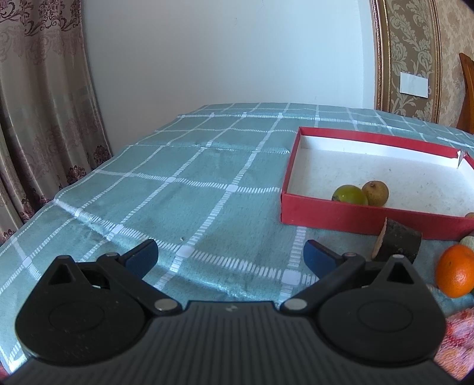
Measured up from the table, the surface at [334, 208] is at 2.8cm.
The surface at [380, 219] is 2.2cm above the table.
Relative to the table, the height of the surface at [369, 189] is 2.4cm.
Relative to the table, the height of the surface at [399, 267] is 6.2cm.
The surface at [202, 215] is 0.0cm above the table.
